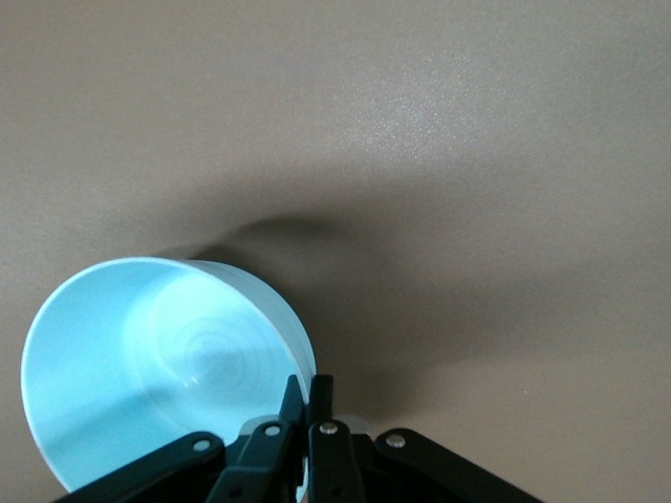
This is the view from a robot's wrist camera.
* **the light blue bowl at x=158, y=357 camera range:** 19 cm
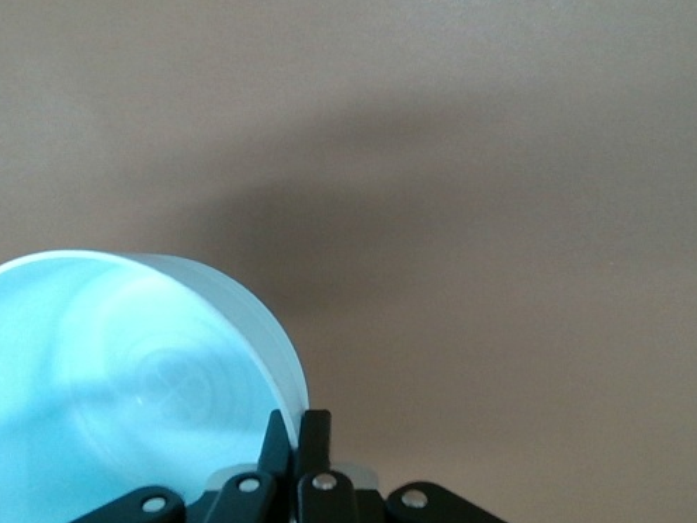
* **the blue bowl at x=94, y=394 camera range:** 18 cm
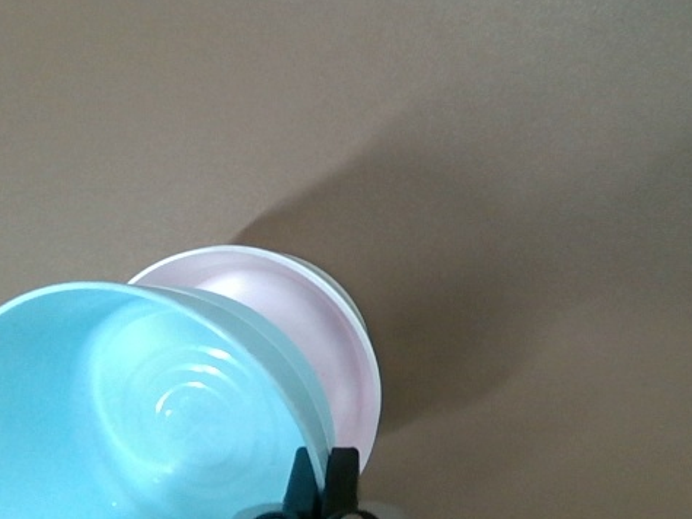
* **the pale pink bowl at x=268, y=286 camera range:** 25 cm
